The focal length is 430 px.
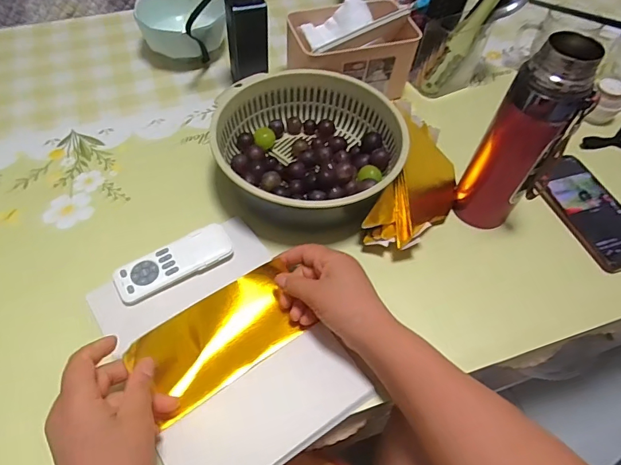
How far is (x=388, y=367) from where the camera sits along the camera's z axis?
1.217 ft

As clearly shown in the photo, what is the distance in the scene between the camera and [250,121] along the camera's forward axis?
0.579 meters

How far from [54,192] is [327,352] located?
1.287ft

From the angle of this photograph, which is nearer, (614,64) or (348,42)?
(348,42)

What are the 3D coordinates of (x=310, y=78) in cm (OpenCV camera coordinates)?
(-0.1, -20.7, 58.2)

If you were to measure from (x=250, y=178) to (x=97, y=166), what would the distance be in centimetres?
21.4

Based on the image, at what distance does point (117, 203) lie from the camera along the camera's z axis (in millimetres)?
528

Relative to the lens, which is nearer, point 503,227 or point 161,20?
point 503,227

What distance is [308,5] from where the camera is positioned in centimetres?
82.1

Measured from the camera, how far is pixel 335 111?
60.2 cm

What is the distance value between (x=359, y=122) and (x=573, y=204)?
0.282 metres

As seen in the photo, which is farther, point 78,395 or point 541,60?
point 541,60

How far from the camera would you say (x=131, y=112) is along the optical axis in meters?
0.626

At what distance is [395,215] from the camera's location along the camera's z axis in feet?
1.634

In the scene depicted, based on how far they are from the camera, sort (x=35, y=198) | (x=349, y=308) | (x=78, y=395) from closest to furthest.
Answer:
(x=78, y=395)
(x=349, y=308)
(x=35, y=198)

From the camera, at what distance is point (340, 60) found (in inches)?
22.77

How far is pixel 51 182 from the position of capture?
0.537 metres

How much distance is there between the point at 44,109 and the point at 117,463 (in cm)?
53.9

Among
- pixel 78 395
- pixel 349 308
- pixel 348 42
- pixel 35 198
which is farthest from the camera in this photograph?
pixel 348 42

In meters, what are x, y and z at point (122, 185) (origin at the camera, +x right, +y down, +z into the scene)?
(-0.240, -0.060, 0.541)

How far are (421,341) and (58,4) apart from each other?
1236mm

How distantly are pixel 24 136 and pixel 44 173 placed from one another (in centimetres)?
8.3

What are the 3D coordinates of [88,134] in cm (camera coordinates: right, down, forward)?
(-31.3, -13.8, 59.2)
